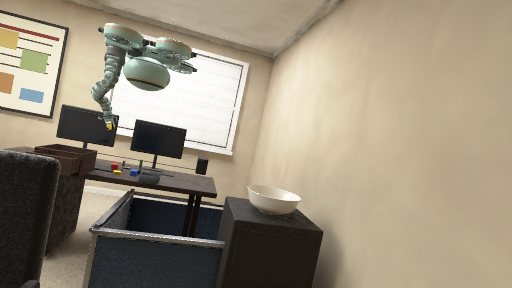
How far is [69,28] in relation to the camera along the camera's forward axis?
12.193ft

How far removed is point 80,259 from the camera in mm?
2217

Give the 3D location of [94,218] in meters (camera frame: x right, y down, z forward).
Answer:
(-1.882, 0.868, 3.057)

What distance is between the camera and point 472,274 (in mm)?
898

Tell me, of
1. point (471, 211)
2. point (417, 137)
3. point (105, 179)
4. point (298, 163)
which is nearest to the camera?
point (471, 211)

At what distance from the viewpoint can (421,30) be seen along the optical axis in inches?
52.82

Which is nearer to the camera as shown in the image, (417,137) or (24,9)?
(417,137)

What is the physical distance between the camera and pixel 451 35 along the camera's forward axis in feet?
3.819

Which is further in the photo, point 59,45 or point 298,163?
point 59,45

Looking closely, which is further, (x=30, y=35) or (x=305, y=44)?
(x=30, y=35)

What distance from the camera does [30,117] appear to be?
12.120ft

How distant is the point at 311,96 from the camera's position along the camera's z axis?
255.4 cm

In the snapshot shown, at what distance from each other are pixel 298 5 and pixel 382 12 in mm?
1199

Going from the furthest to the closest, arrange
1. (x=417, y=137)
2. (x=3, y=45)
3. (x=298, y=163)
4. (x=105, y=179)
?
(x=3, y=45) > (x=298, y=163) > (x=105, y=179) > (x=417, y=137)

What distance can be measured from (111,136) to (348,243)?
2.282 meters

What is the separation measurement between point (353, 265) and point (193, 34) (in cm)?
379.8

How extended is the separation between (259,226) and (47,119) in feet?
12.598

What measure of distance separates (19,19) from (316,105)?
412.3 centimetres

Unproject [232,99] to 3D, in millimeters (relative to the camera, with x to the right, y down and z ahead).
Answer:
(-379, -717, 4225)

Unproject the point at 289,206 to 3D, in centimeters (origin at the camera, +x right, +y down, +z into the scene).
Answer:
(20.5, 38.3, 160.6)

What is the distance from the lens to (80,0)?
12.092 ft

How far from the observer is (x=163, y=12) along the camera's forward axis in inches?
141.16

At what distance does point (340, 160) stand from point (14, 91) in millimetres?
4339
